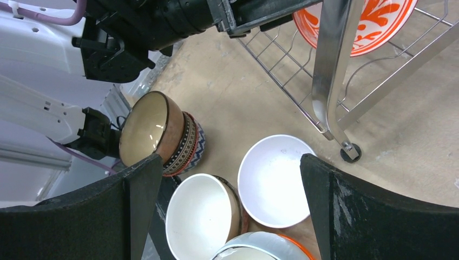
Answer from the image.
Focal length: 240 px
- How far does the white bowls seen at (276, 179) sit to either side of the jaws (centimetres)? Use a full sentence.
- I need to move sideways to line up with the white bowls seen at (276, 179), and the move is 6.2 cm to the right.
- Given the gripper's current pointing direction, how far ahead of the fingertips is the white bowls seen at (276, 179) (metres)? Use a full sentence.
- In the gripper's forward direction, the gap from the tips to the white bowls seen at (276, 179) measures 0.076 m.
